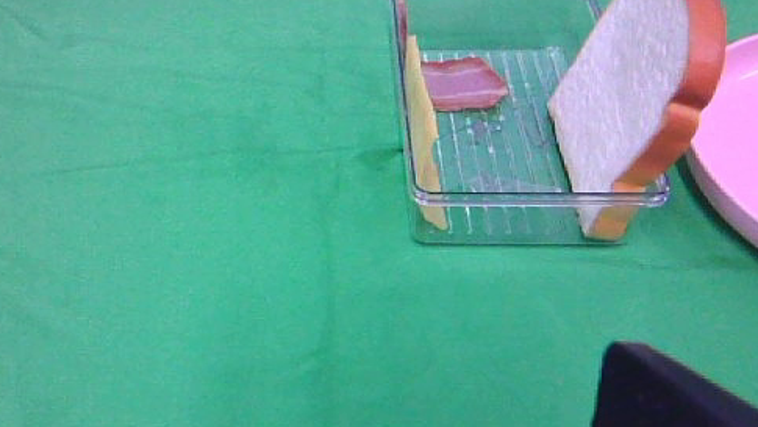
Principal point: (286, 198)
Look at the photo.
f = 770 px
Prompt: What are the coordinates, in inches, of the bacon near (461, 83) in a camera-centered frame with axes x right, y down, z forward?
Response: (4.6, -3.0, 20.4)

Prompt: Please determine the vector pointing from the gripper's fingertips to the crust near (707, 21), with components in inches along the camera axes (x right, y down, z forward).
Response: (7.6, -4.5, 9.4)

